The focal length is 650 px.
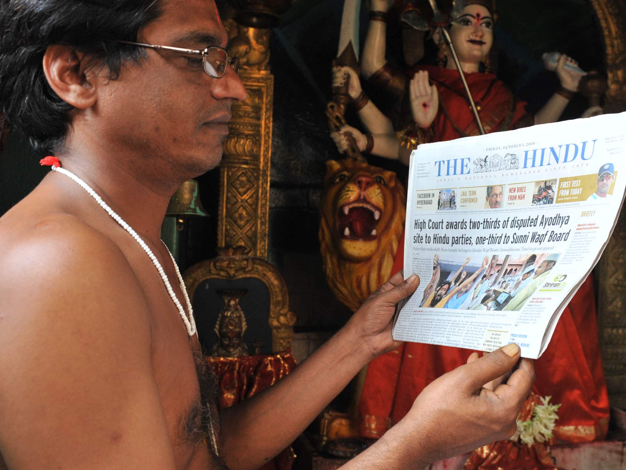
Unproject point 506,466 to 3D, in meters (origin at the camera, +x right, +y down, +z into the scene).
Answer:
(0.83, 0.99, 2.77)

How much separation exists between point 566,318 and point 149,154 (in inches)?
99.4

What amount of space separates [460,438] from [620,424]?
8.71ft

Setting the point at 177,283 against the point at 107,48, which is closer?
the point at 107,48

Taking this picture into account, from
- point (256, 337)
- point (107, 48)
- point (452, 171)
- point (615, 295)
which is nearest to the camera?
point (107, 48)

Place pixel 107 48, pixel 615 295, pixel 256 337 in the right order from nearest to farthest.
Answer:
pixel 107 48 < pixel 256 337 < pixel 615 295

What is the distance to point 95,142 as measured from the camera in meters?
1.03

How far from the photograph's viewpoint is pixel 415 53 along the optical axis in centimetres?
334

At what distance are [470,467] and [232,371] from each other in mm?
1109

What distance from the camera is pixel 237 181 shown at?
2912 mm

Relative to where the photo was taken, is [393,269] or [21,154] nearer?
[21,154]

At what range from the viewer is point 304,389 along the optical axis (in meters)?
1.36

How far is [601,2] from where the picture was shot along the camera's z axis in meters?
3.46

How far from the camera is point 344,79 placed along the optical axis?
301 cm

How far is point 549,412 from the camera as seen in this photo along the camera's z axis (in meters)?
2.86

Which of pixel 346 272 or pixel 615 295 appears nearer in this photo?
pixel 346 272

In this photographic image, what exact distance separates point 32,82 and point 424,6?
101 inches

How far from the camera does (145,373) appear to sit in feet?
2.62

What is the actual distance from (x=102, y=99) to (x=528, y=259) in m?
0.72

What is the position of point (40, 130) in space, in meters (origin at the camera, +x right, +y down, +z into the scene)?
(-0.43, -0.17, 1.07)

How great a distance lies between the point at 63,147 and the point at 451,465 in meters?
2.04

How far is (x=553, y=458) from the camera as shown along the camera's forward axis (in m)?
2.85

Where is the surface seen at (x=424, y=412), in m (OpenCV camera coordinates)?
(0.16, 0.26, 0.95)
